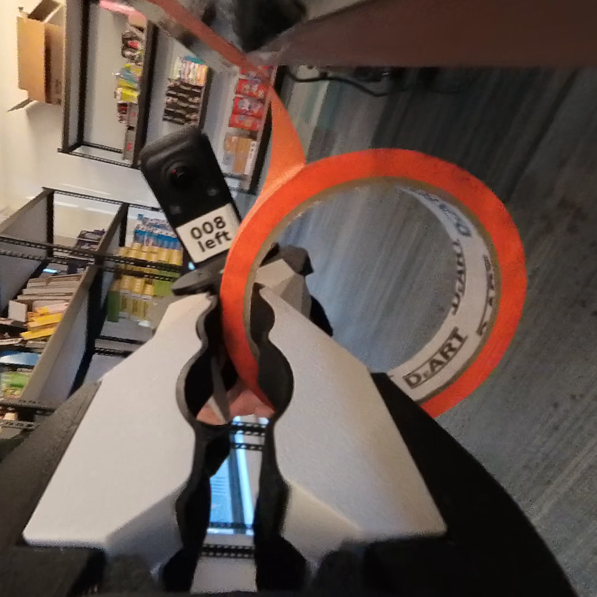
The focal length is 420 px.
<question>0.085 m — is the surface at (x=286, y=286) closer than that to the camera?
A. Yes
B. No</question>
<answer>B</answer>
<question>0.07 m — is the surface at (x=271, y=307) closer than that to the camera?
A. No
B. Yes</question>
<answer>A</answer>
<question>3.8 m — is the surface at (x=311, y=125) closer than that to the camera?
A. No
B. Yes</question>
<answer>B</answer>
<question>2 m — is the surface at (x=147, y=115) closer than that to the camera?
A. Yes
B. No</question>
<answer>B</answer>
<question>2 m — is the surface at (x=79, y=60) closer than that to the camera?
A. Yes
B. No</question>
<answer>B</answer>
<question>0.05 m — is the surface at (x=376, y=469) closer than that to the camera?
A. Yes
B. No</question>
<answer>B</answer>
